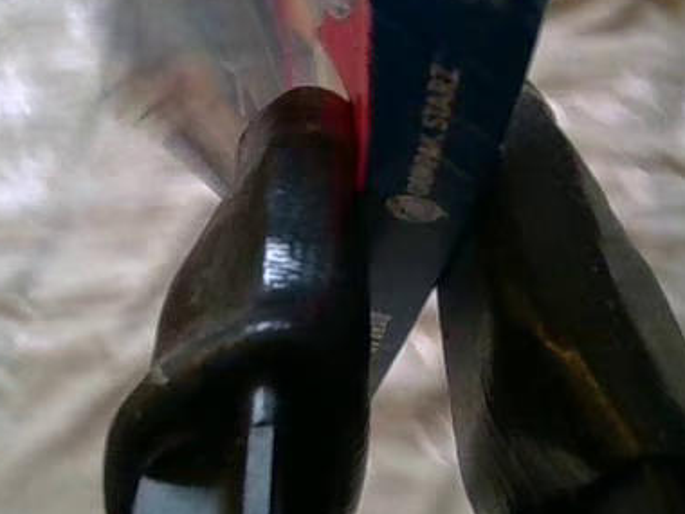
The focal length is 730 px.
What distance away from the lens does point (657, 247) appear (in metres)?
0.420

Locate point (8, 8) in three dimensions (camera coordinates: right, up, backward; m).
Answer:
(-0.305, 0.226, -0.647)

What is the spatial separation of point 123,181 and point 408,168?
19.26 inches

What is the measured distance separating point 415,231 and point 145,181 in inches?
18.64

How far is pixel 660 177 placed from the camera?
444mm

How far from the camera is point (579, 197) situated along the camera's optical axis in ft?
0.214

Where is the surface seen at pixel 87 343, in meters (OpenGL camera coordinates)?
(-0.159, -0.053, -0.458)

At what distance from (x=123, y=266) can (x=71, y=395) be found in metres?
0.088

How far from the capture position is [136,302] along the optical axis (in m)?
0.466

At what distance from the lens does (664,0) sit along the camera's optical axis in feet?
1.667

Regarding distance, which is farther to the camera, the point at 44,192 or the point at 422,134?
the point at 44,192

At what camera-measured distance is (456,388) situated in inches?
3.02

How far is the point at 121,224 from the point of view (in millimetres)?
501

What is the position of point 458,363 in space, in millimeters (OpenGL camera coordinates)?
(12, -11, -75)

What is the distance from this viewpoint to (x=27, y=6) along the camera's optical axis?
64.3cm

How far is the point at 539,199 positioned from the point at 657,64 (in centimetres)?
48.6

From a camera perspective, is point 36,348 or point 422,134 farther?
point 36,348

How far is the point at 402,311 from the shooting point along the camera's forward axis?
8.9 cm

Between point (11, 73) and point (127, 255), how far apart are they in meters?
0.235

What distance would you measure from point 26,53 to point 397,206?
634 mm
